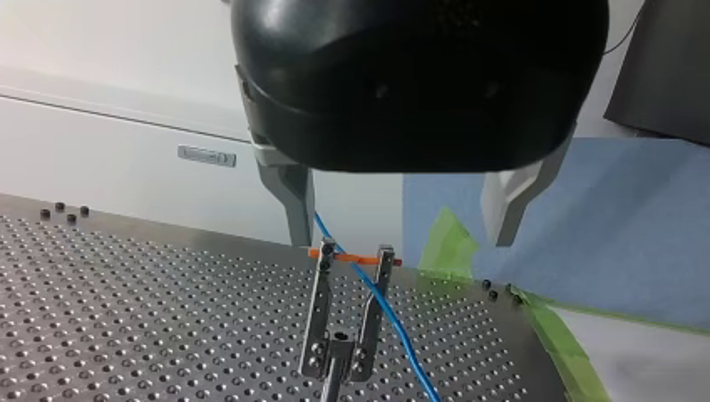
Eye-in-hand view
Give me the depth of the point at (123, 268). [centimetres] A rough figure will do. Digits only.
50

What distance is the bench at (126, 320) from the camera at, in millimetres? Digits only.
419

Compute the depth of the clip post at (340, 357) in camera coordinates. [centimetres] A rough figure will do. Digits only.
22

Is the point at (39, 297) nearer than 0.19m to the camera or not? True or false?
False

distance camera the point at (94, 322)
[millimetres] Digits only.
409

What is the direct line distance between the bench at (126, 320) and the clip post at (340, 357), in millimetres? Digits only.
269

